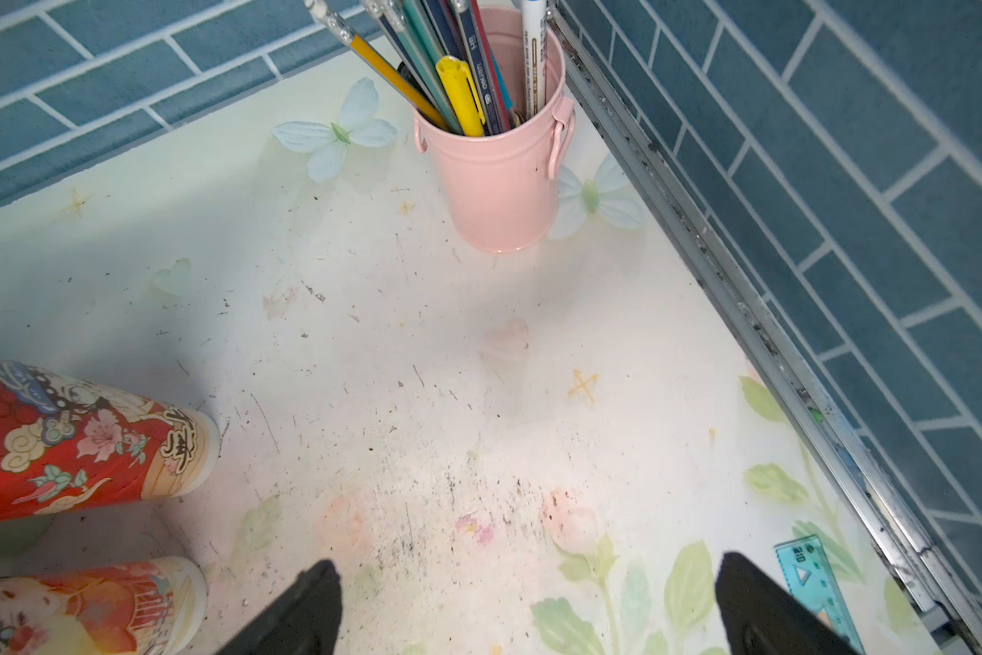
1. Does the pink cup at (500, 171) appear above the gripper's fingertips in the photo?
yes
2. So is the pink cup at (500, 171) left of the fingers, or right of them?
left
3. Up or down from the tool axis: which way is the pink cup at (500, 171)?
up
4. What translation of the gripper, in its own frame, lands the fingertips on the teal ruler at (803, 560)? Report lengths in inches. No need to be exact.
right 7 in / down 6 in / forward 4 in
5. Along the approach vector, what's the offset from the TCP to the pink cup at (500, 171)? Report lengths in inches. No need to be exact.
roughly 8 in
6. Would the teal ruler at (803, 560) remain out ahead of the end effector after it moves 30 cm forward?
no
